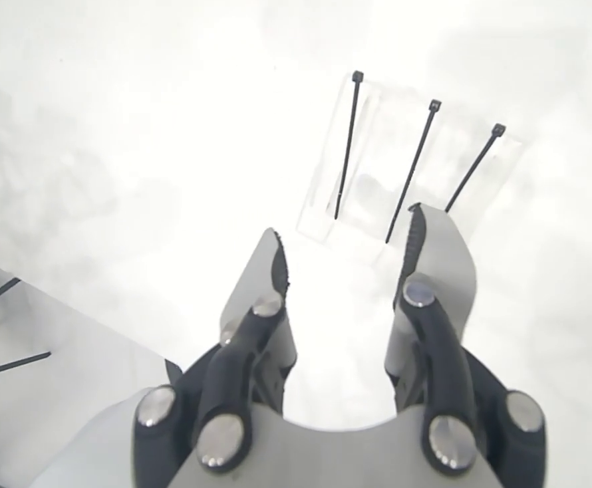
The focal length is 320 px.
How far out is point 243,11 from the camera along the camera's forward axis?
0.645ft

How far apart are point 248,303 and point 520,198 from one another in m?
0.166

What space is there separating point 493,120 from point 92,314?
1.471ft

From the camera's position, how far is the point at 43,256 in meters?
0.400

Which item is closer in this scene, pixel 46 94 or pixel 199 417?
pixel 199 417

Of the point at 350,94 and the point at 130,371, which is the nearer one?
the point at 350,94

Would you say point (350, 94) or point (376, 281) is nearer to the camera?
point (350, 94)

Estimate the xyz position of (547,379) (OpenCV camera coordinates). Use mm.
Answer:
(175, 94, 182)

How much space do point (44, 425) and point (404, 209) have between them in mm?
3526

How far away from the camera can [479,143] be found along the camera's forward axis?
158mm

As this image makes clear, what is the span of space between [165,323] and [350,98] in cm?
28.9

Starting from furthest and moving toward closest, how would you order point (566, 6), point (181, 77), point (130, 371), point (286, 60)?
1. point (130, 371)
2. point (181, 77)
3. point (286, 60)
4. point (566, 6)

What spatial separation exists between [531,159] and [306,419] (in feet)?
0.950

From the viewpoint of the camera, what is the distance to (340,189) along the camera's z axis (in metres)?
0.196

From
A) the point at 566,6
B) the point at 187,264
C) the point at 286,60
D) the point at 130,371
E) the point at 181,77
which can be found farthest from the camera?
the point at 130,371

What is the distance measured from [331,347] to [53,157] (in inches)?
12.71

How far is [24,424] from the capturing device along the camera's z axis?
9.496 feet

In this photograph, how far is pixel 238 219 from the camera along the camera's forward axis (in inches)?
10.02

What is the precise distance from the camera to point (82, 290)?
1.276ft

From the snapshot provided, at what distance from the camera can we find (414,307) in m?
0.077

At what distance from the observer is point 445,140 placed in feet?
0.545

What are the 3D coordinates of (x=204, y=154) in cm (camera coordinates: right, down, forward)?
(-6.7, -7.1, 24.9)

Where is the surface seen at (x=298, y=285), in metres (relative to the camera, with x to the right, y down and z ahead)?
(0.007, 0.033, 0.249)
